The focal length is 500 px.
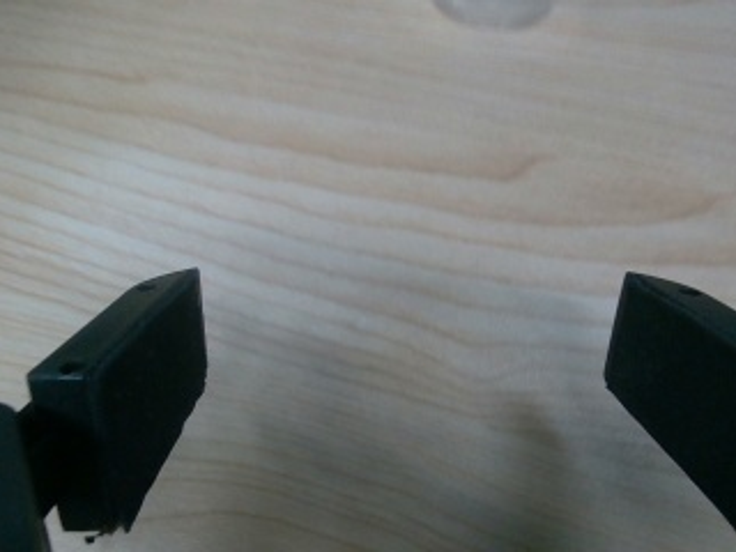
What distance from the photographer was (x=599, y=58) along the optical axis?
0.177 metres

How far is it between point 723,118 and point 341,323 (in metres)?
0.142

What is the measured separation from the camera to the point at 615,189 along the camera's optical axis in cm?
15.0

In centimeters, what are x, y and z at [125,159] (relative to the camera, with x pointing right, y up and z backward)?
(-7.6, 3.6, -15.3)

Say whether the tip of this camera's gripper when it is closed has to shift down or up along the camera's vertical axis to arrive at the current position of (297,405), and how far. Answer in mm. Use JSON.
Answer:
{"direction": "down", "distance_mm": 24}

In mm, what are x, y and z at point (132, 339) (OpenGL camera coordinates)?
(-33, -9, -69)

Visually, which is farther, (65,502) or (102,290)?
(102,290)

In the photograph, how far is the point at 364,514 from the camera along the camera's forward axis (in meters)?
0.107

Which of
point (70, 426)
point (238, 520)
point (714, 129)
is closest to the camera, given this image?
point (70, 426)

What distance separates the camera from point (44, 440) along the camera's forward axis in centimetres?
6.1

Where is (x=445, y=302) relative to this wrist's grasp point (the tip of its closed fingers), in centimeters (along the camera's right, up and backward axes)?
(1.4, 0.0, -1.8)

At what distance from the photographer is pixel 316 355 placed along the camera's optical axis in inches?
4.87

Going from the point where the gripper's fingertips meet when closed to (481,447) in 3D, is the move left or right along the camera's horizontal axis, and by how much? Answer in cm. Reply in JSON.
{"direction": "right", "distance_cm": 2.0}

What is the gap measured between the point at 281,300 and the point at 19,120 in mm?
113

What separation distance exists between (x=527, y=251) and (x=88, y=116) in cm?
14.6

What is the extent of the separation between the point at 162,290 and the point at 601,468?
0.100m

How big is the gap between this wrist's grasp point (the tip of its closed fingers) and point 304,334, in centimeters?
2.7

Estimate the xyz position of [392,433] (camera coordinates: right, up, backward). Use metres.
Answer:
(0.005, -0.036, -0.115)

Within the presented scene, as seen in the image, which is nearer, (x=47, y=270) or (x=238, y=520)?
(x=238, y=520)

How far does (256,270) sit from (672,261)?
114 mm

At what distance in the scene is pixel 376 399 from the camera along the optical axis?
11.9cm

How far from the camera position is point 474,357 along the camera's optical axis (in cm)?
12.4

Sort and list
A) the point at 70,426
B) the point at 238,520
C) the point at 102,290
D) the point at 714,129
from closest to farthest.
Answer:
the point at 70,426 → the point at 238,520 → the point at 102,290 → the point at 714,129

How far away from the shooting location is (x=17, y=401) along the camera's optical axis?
4.63 inches

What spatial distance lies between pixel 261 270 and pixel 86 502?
7.7 centimetres

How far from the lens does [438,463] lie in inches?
4.43

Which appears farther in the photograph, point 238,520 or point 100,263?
point 100,263
